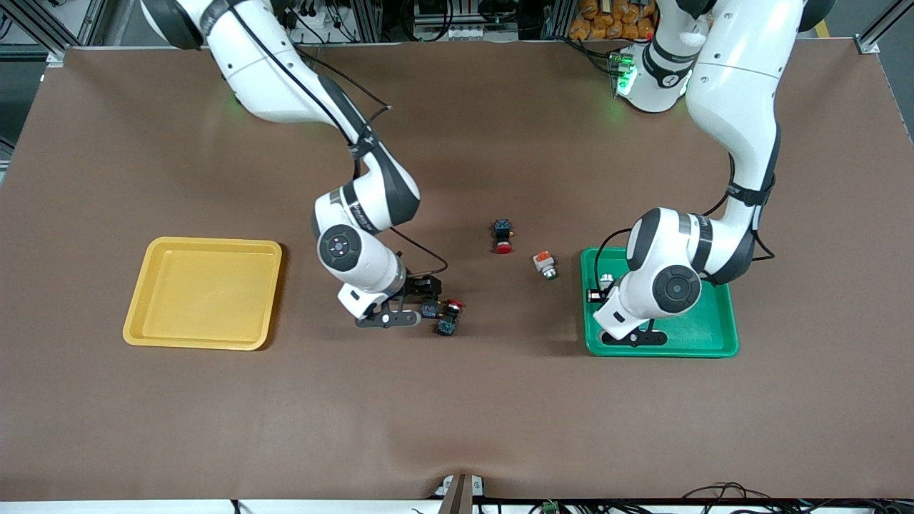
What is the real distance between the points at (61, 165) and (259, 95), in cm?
95.9
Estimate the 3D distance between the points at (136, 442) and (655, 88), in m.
1.468
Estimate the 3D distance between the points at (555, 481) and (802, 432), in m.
0.528
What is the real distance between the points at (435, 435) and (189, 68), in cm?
122.3
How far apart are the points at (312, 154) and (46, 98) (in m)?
0.799
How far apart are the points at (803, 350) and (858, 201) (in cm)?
43.5
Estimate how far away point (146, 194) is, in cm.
120.1
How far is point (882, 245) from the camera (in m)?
1.116
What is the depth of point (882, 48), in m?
1.331
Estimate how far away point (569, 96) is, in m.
1.290
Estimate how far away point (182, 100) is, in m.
1.306
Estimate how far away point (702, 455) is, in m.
0.971
